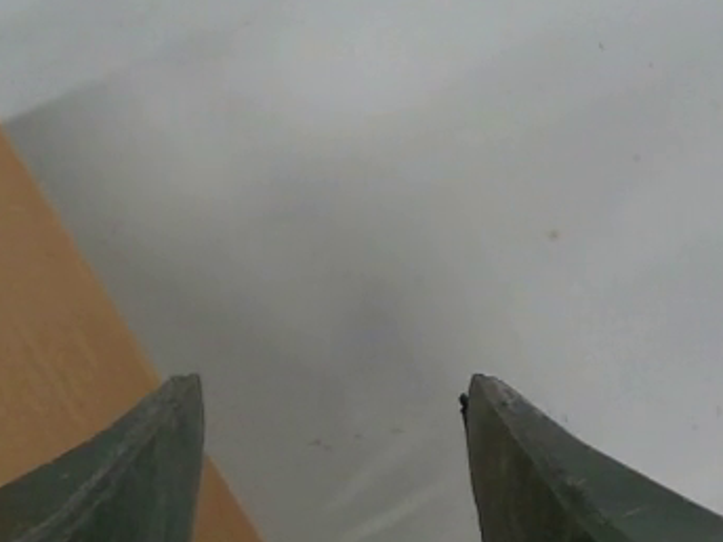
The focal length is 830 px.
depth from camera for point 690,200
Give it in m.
About 0.37 m
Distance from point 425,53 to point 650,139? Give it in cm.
About 11 cm
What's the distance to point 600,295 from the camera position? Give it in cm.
About 35 cm
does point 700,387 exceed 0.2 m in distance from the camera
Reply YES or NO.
YES
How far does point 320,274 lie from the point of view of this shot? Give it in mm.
About 341 mm
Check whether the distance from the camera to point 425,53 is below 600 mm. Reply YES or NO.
YES
